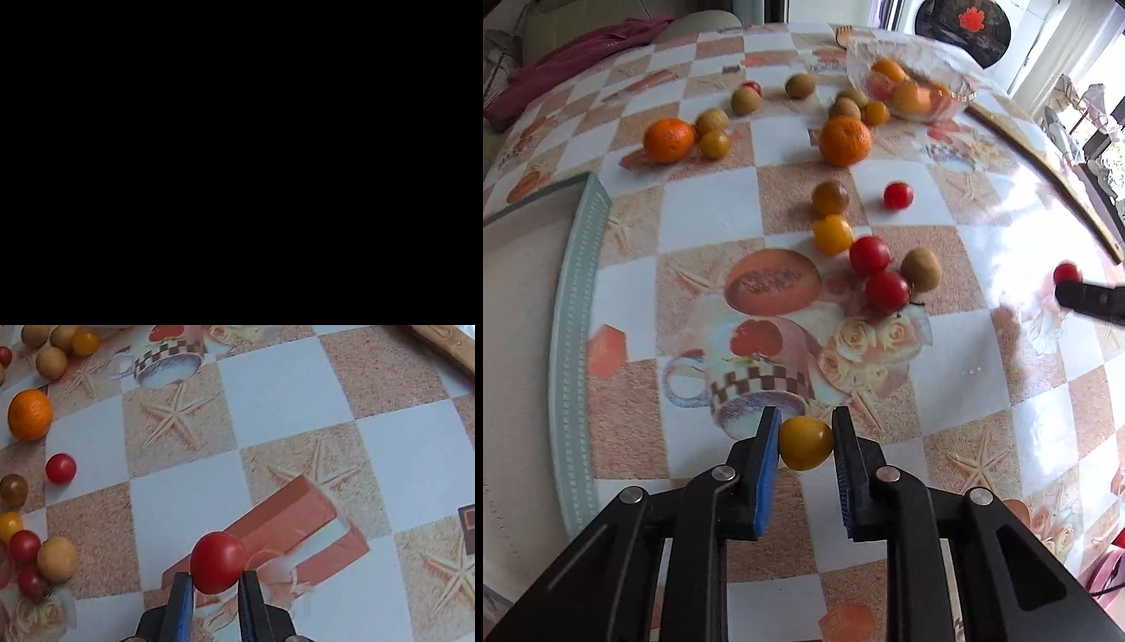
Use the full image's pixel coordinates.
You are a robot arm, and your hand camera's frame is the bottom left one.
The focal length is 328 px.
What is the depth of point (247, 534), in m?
0.161
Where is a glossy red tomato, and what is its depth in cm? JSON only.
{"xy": [217, 570], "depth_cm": 11.3}
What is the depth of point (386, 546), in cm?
14.2
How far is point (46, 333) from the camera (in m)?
0.238
